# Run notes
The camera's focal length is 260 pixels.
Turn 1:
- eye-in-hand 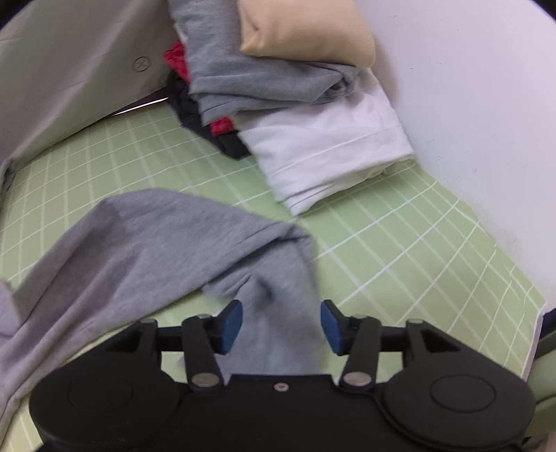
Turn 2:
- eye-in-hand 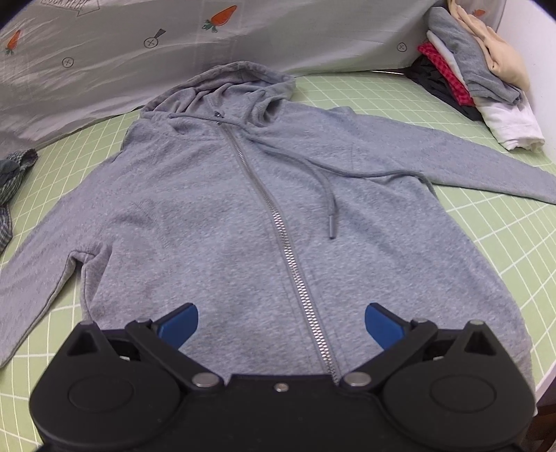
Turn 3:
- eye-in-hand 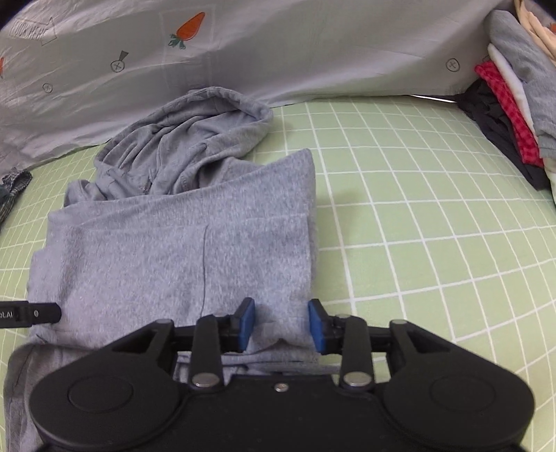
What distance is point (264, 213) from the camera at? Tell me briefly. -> Estimated at 17.9 centimeters.
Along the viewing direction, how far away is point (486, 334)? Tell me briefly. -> About 15.5 centimeters.
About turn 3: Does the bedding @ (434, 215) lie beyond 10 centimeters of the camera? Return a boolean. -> True
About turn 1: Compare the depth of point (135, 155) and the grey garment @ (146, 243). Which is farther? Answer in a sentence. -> I think point (135, 155).
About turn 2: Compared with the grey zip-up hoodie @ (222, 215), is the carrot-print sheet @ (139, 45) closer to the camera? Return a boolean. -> False
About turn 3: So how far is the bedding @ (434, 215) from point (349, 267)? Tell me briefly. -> approx 11.0 centimeters
